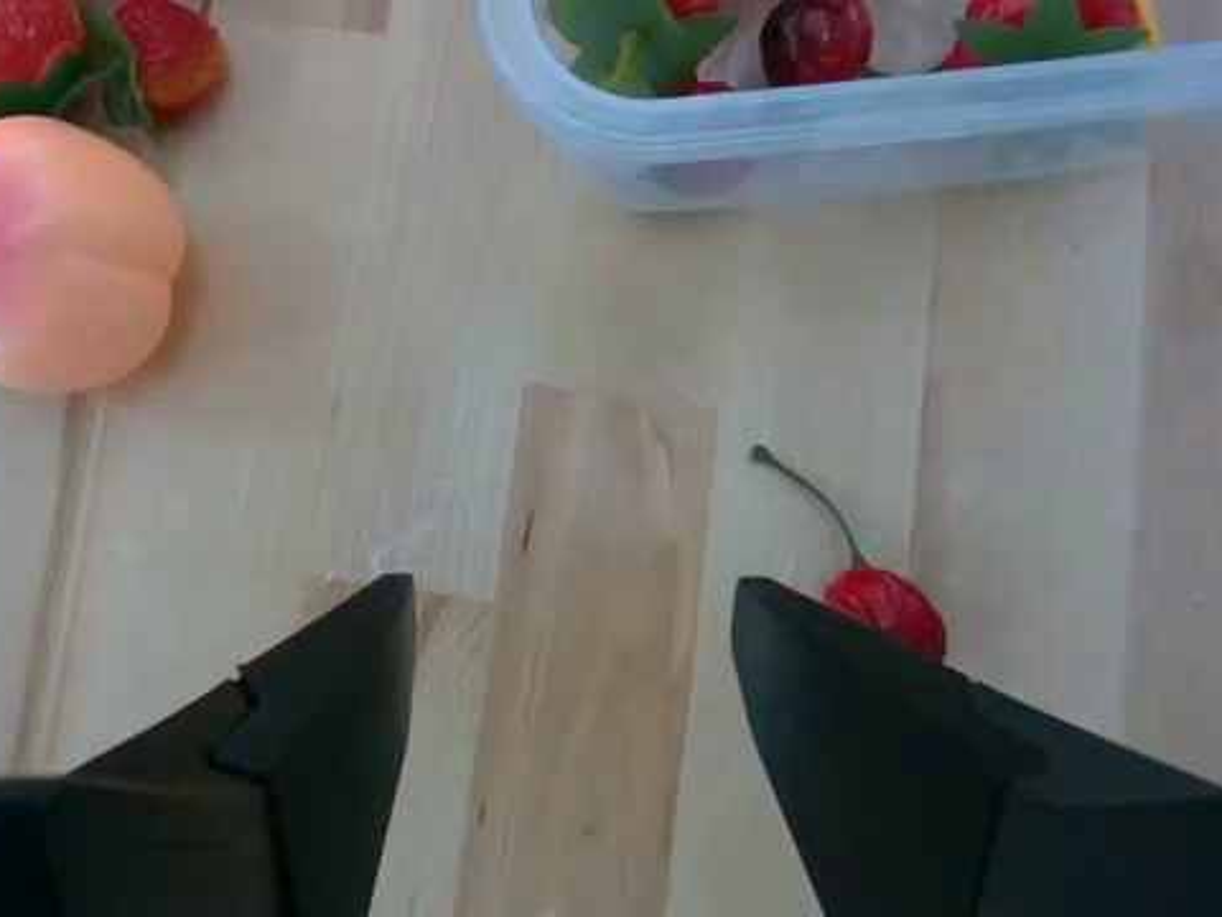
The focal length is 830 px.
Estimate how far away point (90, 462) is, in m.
0.19
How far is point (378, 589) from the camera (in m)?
0.10
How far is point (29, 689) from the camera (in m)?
0.18
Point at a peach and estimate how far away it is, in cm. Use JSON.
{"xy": [39, 220], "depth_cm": 15.2}
